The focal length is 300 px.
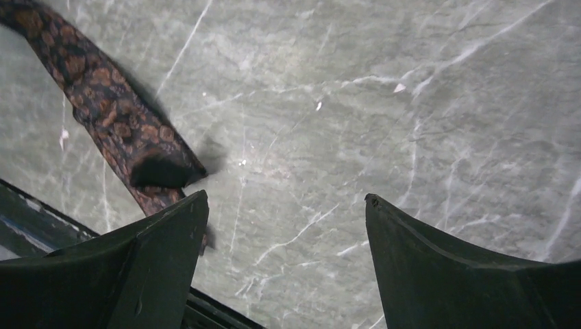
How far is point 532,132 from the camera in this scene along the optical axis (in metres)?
0.237

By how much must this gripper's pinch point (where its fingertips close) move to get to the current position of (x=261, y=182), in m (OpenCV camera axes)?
(-0.032, 0.003, 0.178)

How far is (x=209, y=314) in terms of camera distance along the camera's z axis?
0.392 metres

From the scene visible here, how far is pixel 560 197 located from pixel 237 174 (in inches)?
11.72

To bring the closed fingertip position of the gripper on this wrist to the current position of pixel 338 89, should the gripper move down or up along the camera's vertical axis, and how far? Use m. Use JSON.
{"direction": "up", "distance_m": 0.088}

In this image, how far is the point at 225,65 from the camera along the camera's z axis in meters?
0.310

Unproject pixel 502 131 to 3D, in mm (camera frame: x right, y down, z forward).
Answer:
(171, -26, 244)

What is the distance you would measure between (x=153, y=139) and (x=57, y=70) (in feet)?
0.561

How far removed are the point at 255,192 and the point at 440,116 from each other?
0.655ft

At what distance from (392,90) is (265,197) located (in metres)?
0.170

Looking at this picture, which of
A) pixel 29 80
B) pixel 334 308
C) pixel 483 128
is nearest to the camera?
pixel 483 128

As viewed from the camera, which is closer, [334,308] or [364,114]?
[364,114]

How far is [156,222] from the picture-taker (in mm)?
102

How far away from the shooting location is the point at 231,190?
0.341 m

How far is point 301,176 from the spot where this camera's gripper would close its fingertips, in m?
0.161

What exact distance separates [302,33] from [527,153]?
0.219m

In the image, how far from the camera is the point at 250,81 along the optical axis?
0.305m

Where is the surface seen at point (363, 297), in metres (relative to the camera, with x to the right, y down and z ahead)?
(0.073, 0.144, 0.318)

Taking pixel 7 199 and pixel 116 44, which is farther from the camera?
pixel 7 199

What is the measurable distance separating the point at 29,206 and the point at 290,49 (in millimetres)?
500

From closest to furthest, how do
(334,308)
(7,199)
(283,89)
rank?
(283,89)
(334,308)
(7,199)

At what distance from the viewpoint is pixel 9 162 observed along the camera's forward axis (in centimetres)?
46.6

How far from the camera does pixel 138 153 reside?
0.351 metres

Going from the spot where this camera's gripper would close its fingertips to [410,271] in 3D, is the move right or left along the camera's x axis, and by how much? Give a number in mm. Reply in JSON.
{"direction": "right", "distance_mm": 41}

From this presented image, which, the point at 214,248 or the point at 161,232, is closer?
the point at 161,232

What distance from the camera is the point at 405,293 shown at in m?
0.094

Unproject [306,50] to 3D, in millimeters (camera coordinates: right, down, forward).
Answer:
(10, -106, 280)
